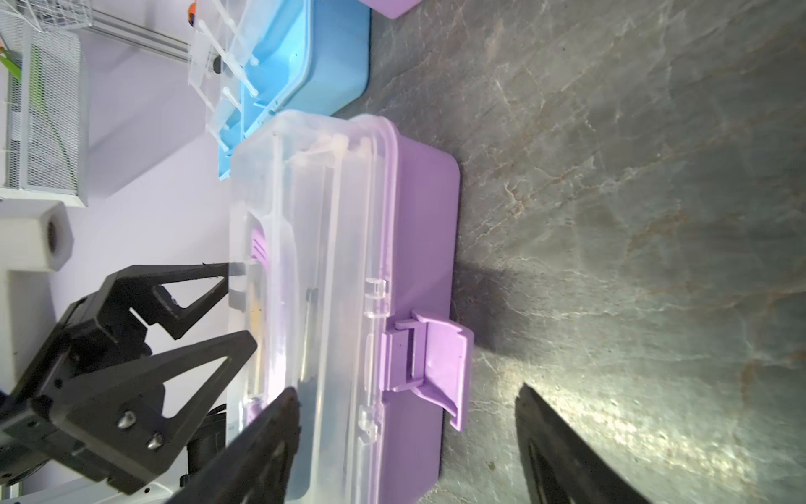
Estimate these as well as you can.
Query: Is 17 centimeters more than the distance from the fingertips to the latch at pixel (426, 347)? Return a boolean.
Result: true
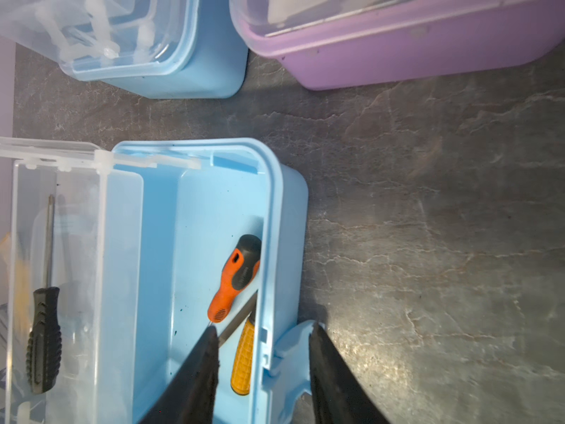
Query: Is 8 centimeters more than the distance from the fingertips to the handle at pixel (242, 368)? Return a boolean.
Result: false
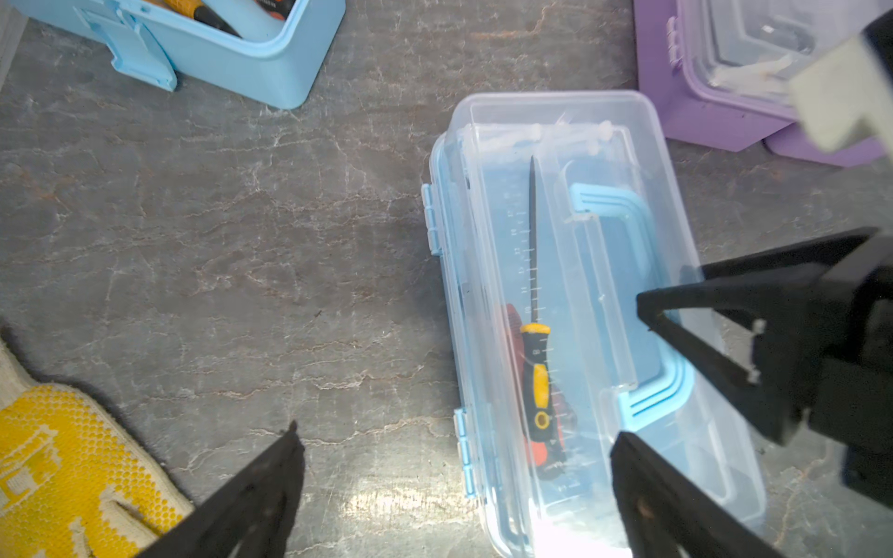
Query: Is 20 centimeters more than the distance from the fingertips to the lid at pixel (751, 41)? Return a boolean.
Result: false
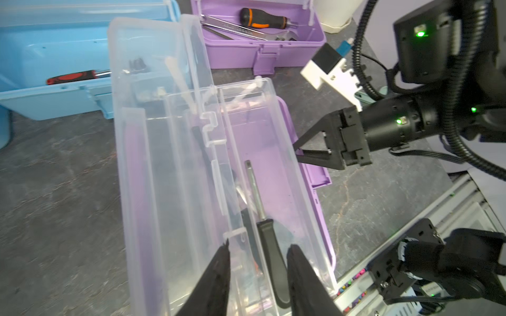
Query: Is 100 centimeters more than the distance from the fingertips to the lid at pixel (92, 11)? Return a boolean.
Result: true
